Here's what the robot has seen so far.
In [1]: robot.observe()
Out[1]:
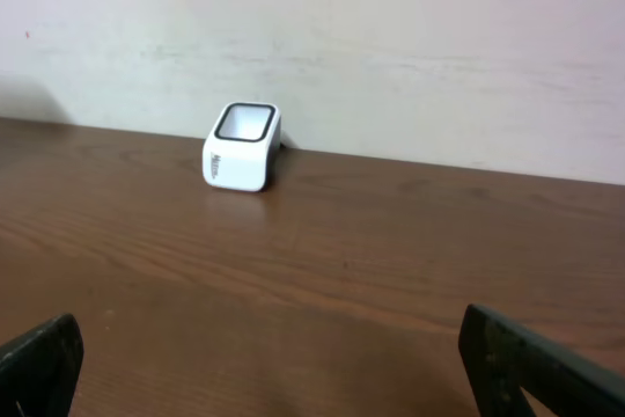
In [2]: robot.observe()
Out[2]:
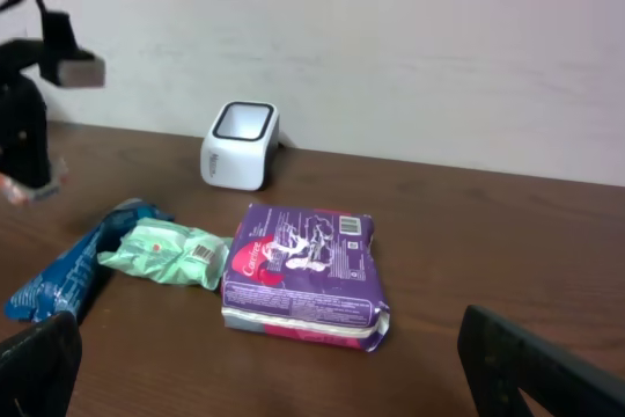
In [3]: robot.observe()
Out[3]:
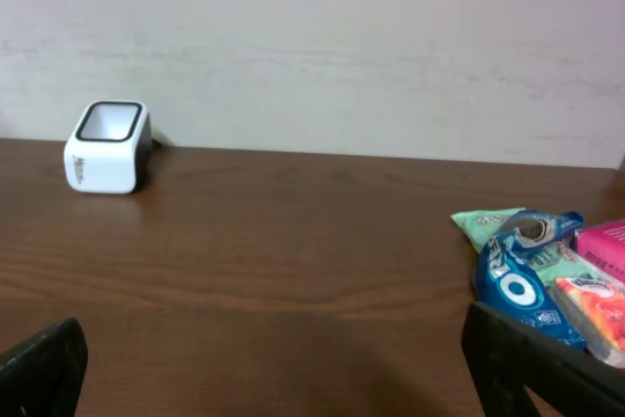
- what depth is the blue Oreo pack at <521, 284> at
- I'd estimate 30.5 centimetres.
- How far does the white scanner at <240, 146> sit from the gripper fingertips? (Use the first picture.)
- Distance is 39.9 centimetres.
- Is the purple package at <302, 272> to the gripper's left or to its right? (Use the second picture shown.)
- Pretty sure it's right.
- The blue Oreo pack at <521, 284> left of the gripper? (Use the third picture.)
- No
